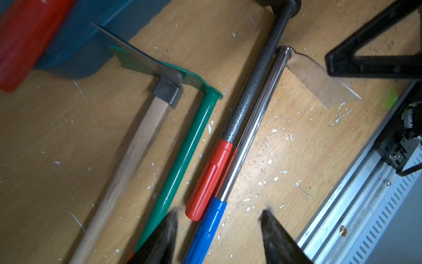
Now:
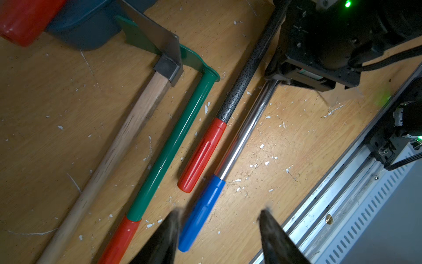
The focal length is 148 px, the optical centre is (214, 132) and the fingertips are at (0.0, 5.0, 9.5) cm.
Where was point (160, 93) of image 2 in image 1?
[161, 118]
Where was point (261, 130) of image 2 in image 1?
[267, 145]
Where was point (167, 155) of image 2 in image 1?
[173, 183]
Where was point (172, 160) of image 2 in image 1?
[178, 187]
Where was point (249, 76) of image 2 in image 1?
[253, 92]
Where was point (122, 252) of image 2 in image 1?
out of view
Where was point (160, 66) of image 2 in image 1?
[159, 90]
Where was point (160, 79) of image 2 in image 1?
[160, 104]
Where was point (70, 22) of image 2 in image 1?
[60, 57]
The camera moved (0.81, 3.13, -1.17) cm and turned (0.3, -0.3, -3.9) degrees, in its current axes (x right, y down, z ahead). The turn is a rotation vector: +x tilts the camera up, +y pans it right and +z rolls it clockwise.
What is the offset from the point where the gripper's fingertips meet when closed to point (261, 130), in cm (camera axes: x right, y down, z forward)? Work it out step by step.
In image 1: (267, 145)
Lens distortion: small
Corrected for the turn = (267, 145) rotated by (-0.3, 0.3, 3.9) degrees = (267, 149)
Shift in y = 149 − 130 = 19 px
Pixels from centre = 149 − 132 = 17 px
Depth = (focal length × move down − pixels from centre × move ahead) / shift = (148 × 3.13 − 17 × (-1.17)) / 19 = (463.24 − (-19.89)) / 19 = 483.13 / 19 = 25.4 cm
Right of the camera = (x − centre x) × depth / focal length = (261 − 214) × 25.4 / 148 = 8.1 cm
Down from the camera = (y − centre y) × depth / focal length = (130 − 132) × 25.4 / 148 = -0.3 cm
From the fingertips = (right, down, depth) − fingertips = (8.1, -0.3, 25.4) − (0.0, 5.0, 9.5) = (8.1, -5.3, 15.9) cm
Between the fingers? no
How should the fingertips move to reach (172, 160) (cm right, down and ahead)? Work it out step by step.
In image 1: (178, 187)
Lens distortion: small, but non-square pixels can throw off triangulation
Estimated depth ≈ 22.2 cm
Right of the camera ≈ -6.3 cm
Down from the camera ≈ 4.0 cm
From the fingertips = (right, down, depth) − fingertips = (-6.3, 4.0, 22.2) − (0.0, 5.0, 9.5) = (-6.3, -1.0, 12.7) cm
Between the fingers? no
